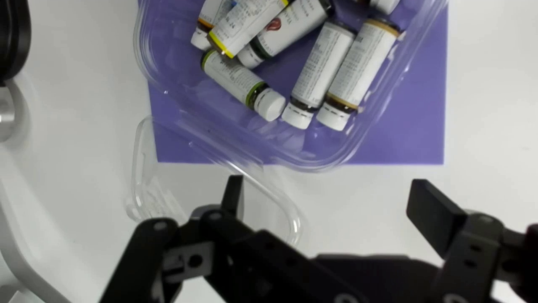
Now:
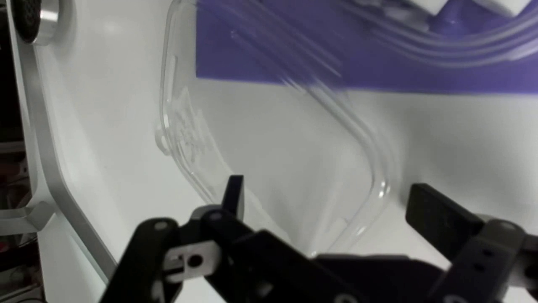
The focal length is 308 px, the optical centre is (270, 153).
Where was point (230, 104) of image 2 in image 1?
[189, 178]
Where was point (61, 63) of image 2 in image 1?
[14, 153]
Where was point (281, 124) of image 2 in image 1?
hidden
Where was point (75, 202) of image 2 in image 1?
[42, 277]
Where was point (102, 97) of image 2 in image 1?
[66, 180]
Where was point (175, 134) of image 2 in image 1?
[146, 206]
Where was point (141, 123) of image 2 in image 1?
[110, 198]
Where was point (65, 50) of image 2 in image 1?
[19, 141]
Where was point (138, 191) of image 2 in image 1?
[113, 255]
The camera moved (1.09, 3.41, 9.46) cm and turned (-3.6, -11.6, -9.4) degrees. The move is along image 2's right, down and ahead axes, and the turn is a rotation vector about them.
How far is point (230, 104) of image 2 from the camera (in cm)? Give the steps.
Match in image 1: (189, 178)
Lens distortion: small
With the camera's turn undone = (189, 178) rotated by (3.6, 11.6, 9.4) degrees = (252, 150)
Parallax in y = 150 − 104 = 46 px
Pixels from centre = 150 − 153 = -3 px
Depth = (focal length × move down − pixels from centre × move ahead) / parallax = (308 × 3.41 − (-3) × 9.46) / 46 = (1050.28 − (-28.38)) / 46 = 1078.66 / 46 = 23.4 cm
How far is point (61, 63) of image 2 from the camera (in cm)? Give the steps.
Match in image 1: (14, 153)
Lens distortion: small
With the camera's turn undone = (14, 153) rotated by (3.6, 11.6, 9.4) degrees = (108, 103)
Parallax in x = 108 − 61 = 47 px
Pixels from centre = 108 − 270 = -162 px
Depth = (focal length × move right − pixels from centre × move ahead) / parallax = (308 × 1.09 − (-162) × 9.46) / 47 = (335.72 − (-1532.52)) / 47 = 1868.24 / 47 = 39.7 cm
